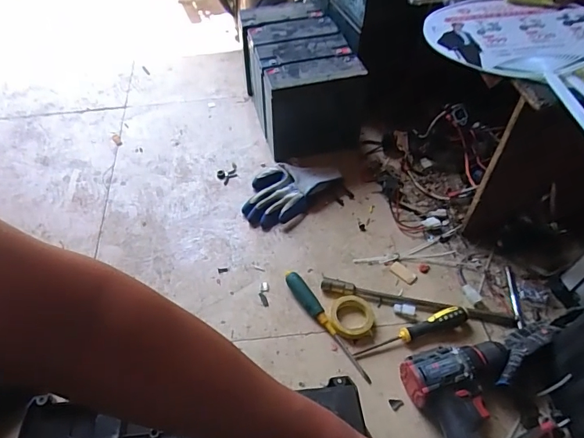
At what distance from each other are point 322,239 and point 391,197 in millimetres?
150

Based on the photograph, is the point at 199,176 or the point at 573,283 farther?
the point at 199,176

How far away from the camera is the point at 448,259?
71.5 centimetres

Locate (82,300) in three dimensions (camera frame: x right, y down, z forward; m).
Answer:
(-0.135, 0.052, 0.269)

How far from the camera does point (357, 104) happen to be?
0.81 metres

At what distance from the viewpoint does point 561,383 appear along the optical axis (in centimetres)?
54.3

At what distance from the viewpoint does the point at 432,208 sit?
30.56 inches

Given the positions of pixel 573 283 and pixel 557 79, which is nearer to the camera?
pixel 557 79

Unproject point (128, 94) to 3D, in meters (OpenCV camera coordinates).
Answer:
(-0.396, -0.302, 1.015)

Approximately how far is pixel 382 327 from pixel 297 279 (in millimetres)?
143

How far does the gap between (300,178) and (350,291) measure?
0.791ft

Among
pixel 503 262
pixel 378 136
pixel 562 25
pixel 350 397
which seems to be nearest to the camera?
pixel 350 397

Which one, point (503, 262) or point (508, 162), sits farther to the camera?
point (503, 262)

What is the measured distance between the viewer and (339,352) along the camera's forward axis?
0.62 meters

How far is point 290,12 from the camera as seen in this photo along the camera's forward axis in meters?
0.88

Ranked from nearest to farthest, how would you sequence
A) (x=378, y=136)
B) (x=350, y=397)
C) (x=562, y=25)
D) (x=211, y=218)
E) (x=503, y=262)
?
(x=350, y=397)
(x=562, y=25)
(x=503, y=262)
(x=211, y=218)
(x=378, y=136)

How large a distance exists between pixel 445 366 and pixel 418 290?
0.15m

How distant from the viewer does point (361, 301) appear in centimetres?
65.9

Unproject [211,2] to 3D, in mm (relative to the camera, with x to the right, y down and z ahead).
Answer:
(-232, -619, 1208)

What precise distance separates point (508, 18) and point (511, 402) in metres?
0.52

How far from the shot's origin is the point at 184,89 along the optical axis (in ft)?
3.32

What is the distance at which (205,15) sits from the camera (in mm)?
1213

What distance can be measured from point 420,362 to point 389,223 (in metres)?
0.27
